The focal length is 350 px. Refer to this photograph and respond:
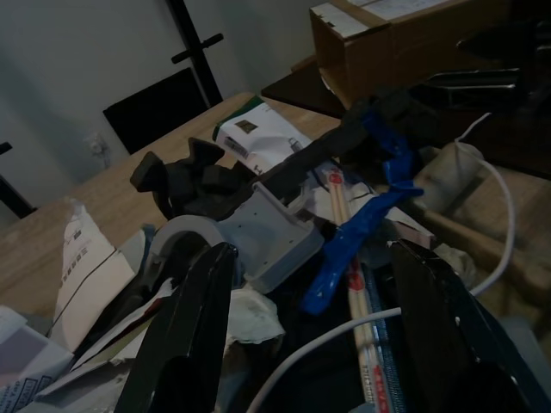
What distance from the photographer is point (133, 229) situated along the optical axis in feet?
1.351

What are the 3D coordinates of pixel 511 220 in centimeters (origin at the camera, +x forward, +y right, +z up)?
(20.0, 13.2, -1.2)

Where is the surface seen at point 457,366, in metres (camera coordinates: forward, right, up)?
(0.068, 0.035, -0.033)

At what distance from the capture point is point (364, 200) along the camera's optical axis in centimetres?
24.6

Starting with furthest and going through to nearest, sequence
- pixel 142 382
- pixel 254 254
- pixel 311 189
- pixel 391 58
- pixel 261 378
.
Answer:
pixel 391 58
pixel 311 189
pixel 254 254
pixel 261 378
pixel 142 382

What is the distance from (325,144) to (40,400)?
0.719ft

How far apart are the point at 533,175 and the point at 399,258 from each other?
31.1 cm

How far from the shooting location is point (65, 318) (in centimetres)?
21.0

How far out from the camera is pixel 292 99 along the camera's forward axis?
0.569 m

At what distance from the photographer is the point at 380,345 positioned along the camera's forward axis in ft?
0.550

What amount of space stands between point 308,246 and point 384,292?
0.056 metres

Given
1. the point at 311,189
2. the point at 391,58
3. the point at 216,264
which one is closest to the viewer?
the point at 216,264

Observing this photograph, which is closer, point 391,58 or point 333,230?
point 333,230

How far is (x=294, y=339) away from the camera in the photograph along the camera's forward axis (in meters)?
0.159

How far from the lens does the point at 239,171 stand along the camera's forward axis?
0.977 feet

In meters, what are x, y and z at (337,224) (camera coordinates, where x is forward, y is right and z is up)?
(0.224, 0.035, -0.015)

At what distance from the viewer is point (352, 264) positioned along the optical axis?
0.656 ft

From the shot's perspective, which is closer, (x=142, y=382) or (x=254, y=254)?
(x=142, y=382)

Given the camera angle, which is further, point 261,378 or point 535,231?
point 535,231

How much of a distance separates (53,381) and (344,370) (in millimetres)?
149

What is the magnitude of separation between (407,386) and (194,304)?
124mm

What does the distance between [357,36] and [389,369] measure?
38.3cm

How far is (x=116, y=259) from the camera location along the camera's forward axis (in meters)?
0.214
